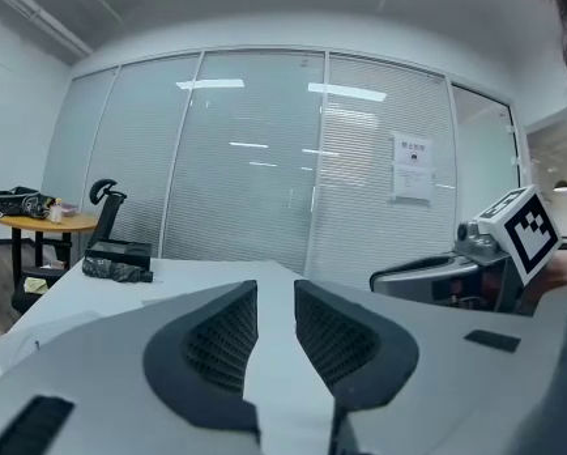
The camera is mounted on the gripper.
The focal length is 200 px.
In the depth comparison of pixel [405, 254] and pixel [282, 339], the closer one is pixel [282, 339].
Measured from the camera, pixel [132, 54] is 4.1 feet away.
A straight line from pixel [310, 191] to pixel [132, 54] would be 7.7 feet long.
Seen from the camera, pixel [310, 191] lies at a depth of 4.2 feet.
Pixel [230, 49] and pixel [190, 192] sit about 4.1 feet from each other.
